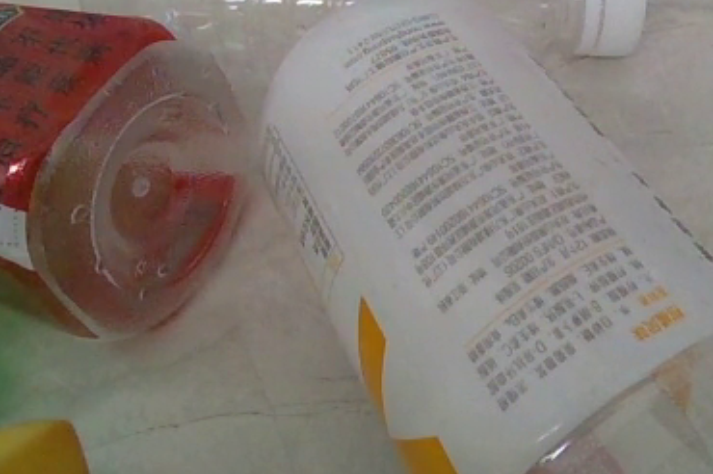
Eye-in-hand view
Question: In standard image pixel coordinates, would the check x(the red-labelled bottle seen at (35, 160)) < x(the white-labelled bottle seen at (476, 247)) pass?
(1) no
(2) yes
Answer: 2

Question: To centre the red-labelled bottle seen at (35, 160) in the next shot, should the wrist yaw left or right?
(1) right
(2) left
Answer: 2

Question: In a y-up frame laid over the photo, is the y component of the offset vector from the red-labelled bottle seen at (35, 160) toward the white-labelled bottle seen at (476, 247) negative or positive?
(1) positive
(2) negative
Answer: 2

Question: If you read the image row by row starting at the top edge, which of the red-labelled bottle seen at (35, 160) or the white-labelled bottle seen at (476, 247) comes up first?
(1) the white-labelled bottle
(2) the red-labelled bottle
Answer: 2

